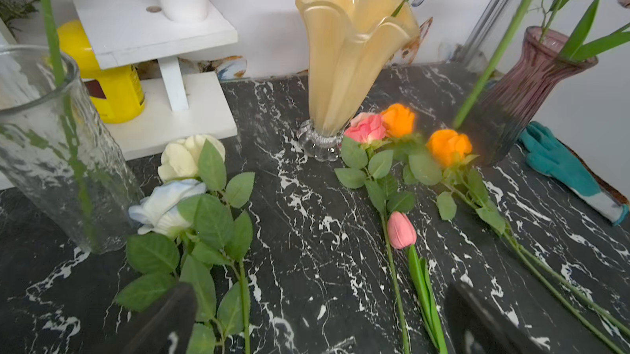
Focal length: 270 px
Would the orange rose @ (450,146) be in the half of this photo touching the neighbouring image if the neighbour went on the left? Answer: no
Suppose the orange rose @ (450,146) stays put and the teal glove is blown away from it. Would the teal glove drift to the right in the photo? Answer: yes
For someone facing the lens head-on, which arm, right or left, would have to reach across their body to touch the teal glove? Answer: right
